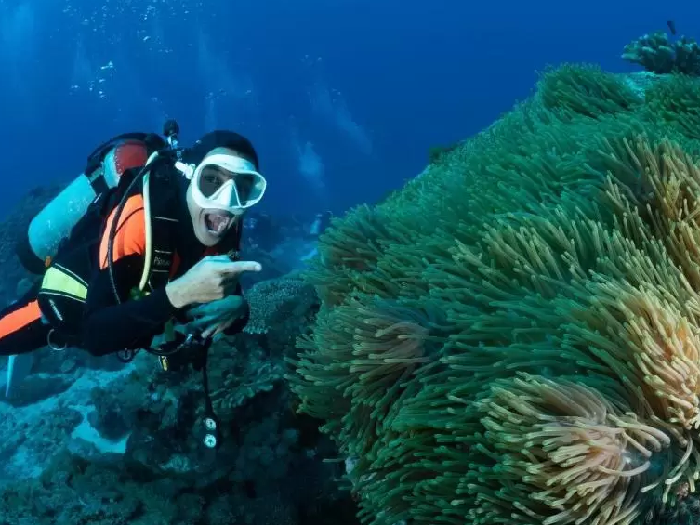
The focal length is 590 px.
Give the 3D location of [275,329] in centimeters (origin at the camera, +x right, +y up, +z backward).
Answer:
(-73, -67, -584)

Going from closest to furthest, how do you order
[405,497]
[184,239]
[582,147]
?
1. [405,497]
2. [582,147]
3. [184,239]

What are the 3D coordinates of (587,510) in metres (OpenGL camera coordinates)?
(0.77, -0.80, -1.85)

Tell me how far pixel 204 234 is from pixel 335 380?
1491 mm

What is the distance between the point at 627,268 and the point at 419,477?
3.79 feet

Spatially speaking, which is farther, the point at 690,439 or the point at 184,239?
the point at 184,239

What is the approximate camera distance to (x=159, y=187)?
368 cm

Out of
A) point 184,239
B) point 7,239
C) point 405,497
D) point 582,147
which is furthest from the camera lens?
point 7,239

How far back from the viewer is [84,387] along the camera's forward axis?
39.5 ft

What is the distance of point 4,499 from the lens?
14.2 feet

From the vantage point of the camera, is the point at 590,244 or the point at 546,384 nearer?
the point at 546,384

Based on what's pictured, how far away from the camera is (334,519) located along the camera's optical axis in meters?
4.06

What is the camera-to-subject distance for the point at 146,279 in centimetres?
357

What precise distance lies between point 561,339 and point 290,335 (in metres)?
3.63

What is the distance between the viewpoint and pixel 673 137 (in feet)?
10.9

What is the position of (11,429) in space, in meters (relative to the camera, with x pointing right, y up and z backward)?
(-6.35, -3.15, -11.14)

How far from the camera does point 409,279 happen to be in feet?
9.76

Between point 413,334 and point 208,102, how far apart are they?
58.1 meters

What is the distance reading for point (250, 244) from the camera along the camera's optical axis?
1907cm

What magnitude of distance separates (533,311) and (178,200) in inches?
92.3

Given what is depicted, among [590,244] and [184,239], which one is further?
[184,239]

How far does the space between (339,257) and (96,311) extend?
1460mm

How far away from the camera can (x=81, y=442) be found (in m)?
10.2
